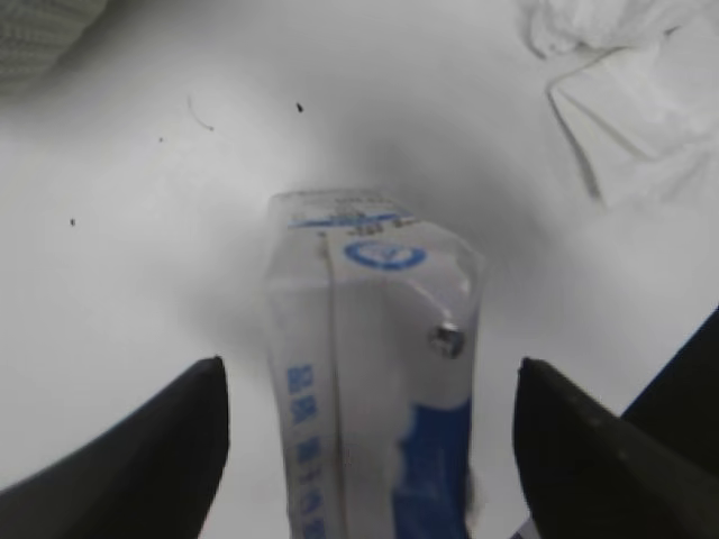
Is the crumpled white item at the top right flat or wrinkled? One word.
Wrinkled

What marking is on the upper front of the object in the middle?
It has a blue oval logo.

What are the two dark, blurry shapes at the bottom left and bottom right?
The gripper's fingers

how far is it the carton at (378, 337) to the surface at (557, 319)
Roughly 0.142 m.

